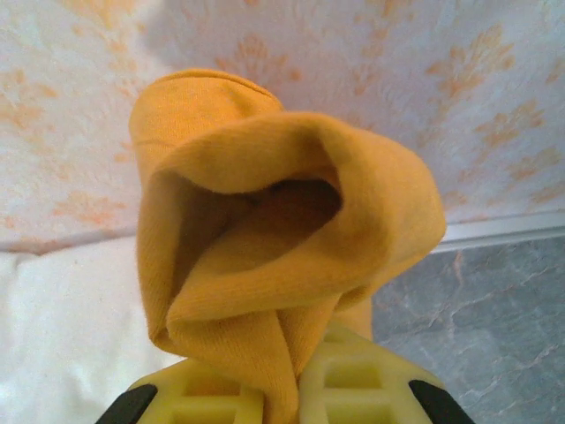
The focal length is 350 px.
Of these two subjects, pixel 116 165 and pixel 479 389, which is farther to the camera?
pixel 479 389

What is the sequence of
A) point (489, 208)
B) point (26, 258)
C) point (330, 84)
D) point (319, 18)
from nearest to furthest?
point (319, 18) < point (330, 84) < point (26, 258) < point (489, 208)

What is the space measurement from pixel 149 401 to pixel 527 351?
419 millimetres

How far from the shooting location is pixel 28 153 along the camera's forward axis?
230 mm

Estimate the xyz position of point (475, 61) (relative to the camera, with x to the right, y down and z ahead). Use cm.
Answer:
(12.6, -9.7, 22.0)

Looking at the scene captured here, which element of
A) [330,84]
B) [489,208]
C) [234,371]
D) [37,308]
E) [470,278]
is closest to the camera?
[234,371]

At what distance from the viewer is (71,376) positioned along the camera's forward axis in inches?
10.30

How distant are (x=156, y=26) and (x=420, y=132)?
8.05 inches

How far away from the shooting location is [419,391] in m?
0.061

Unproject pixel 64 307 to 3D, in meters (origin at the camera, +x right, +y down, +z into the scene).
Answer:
(-0.180, 0.080, 0.290)

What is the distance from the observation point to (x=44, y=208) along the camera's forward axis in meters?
0.285

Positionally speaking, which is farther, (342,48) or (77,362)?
(77,362)

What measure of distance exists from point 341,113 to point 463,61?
0.082 meters

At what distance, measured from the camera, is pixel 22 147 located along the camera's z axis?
22.4cm

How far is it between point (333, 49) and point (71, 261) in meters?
0.286

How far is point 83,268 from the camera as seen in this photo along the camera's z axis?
311 mm

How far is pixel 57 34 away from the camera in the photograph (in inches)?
6.55

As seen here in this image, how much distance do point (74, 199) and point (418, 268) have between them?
35.1 cm

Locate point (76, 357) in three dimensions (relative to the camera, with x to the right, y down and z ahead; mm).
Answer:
(-157, 113, 268)

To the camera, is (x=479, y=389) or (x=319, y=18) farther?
(x=479, y=389)

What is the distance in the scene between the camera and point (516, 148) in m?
0.316

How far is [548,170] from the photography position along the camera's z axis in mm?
363

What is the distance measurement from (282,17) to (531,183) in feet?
1.157
